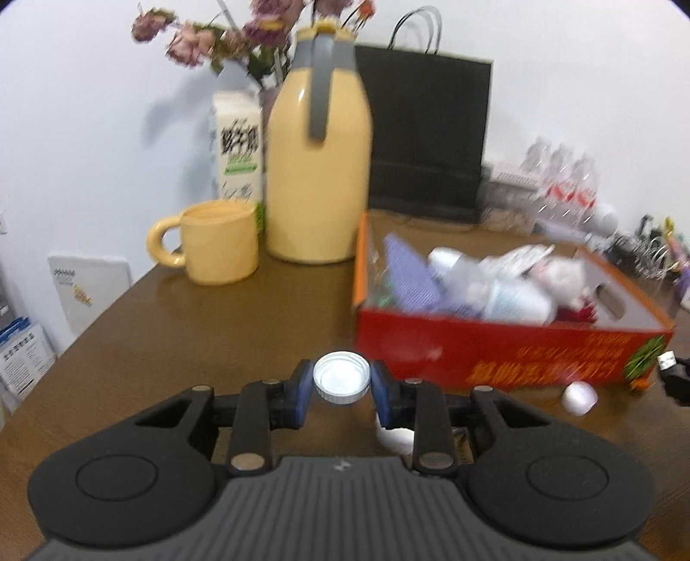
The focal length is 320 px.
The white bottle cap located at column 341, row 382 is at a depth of 0.13 m.
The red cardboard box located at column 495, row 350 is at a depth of 0.20 m.
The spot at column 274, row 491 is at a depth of 0.05 m.
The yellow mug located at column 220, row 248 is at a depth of 0.33 m.
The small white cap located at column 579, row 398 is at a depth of 0.20 m.
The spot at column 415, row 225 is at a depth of 0.39 m.
